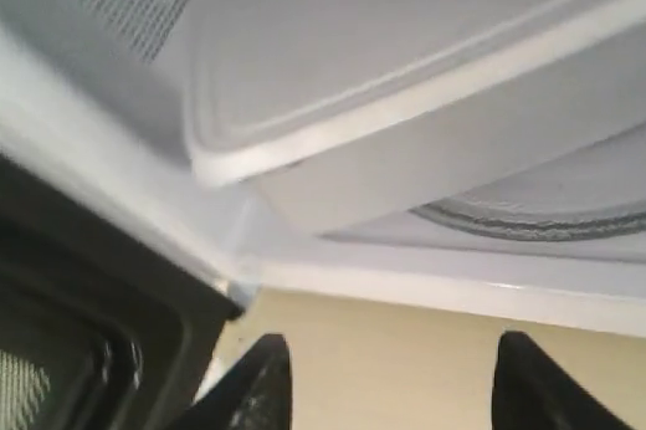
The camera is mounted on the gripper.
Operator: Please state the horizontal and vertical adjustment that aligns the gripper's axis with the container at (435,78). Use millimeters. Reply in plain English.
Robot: Adjust 14 mm to the right and 45 mm up.
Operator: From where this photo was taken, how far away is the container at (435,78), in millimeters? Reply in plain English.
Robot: The camera is 187 mm from the container at (435,78).
